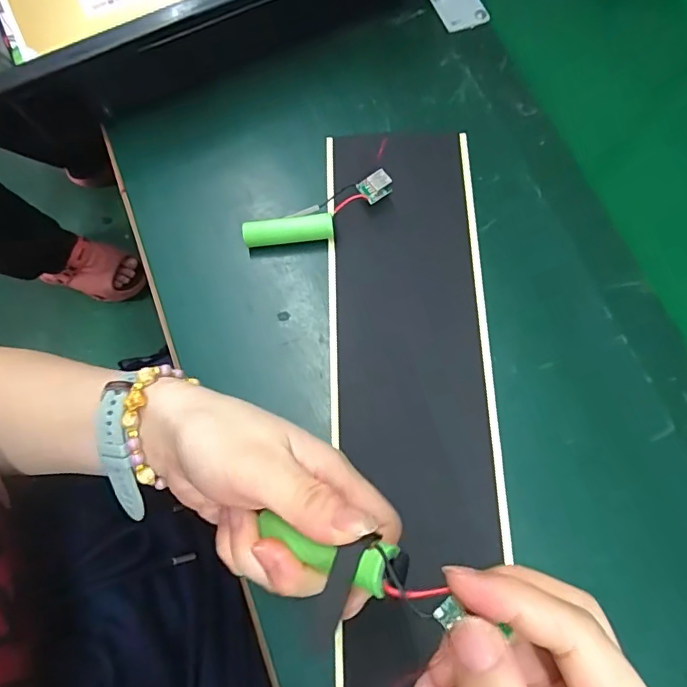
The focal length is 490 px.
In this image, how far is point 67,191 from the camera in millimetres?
1186

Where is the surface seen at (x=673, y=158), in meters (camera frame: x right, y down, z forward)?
(0.513, -0.287, 0.768)

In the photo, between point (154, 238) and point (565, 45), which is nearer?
point (154, 238)

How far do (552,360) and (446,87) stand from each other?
9.37 inches

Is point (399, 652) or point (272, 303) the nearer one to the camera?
point (399, 652)

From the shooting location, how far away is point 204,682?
0.402 metres

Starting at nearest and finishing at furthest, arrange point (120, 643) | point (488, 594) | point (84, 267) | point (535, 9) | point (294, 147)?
point (488, 594) → point (120, 643) → point (294, 147) → point (535, 9) → point (84, 267)

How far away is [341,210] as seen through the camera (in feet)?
1.168

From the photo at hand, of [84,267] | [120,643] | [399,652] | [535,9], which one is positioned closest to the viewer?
[399,652]

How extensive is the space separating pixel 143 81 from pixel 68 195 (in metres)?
0.978

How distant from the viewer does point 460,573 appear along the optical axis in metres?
0.154

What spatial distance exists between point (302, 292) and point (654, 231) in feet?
2.490

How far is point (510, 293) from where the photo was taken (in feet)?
1.165

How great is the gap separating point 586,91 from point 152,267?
2.697 feet

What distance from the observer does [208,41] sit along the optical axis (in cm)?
36.0

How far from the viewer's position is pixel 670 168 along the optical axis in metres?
0.781

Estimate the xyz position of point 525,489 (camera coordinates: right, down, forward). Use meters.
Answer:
(0.119, 0.096, 0.323)

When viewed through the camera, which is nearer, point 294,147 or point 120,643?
point 120,643

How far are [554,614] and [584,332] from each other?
24.3cm

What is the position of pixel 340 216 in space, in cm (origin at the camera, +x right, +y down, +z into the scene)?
(-0.2, -9.2, 35.8)

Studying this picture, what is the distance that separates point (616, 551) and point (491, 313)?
17.1 cm

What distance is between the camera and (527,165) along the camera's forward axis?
0.381 m

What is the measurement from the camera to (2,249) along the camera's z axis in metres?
0.918
